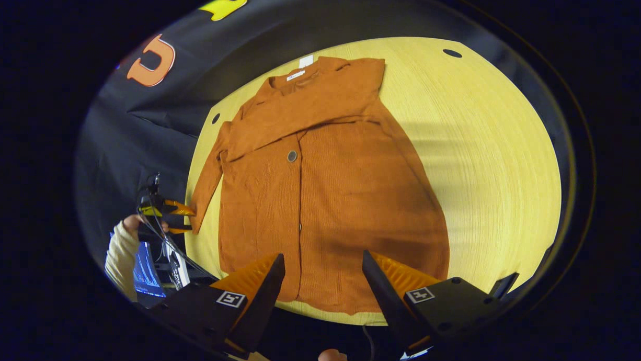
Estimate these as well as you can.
From the viewpoint of this photo, the surface at (348, 93) is 265 millimetres away.
From the look of it, the surface at (345, 88) is 274 millimetres from the camera.
The surface at (419, 97) sits 222 millimetres from the camera.
The camera's distance to the surface at (384, 149) comes out to 223 millimetres.
The depth of the surface at (346, 114) is 249 millimetres.
